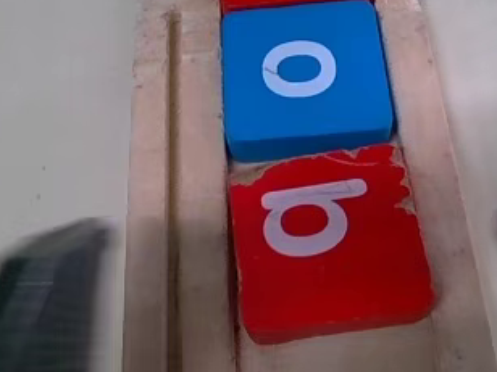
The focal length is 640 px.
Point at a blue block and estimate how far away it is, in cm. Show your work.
Position in the image: (304, 66)
Endpoints: (223, 89), (384, 71)
Span in pixels = sqrt((384 - 223)^2 + (89 - 71)^2) = 162 px
Physical span: about 3.2 cm
Depth = focal length * physical span / span in pixels = 640 * 3.2 / 162 = 12.6 cm
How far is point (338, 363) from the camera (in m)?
0.11
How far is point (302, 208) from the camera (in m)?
0.11
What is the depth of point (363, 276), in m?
0.10
